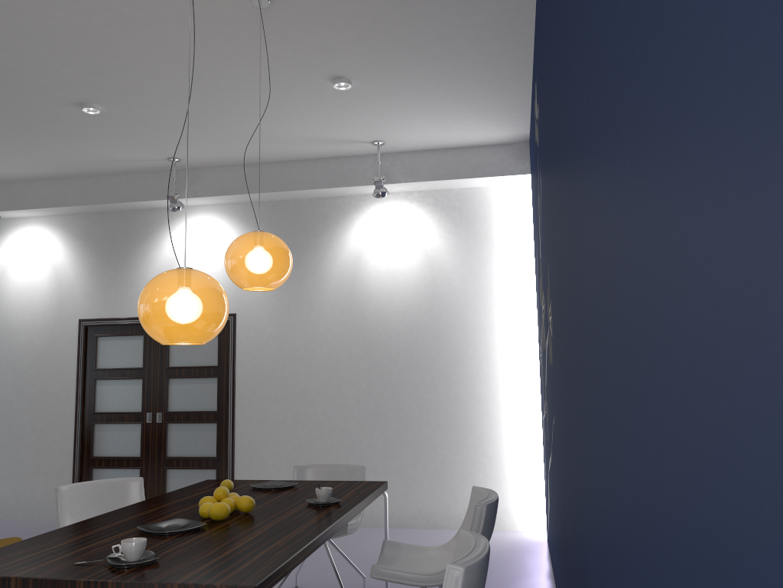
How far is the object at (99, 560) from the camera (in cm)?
225.3
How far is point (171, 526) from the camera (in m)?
2.75
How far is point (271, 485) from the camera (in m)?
3.81
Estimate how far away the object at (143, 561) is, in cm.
225.2
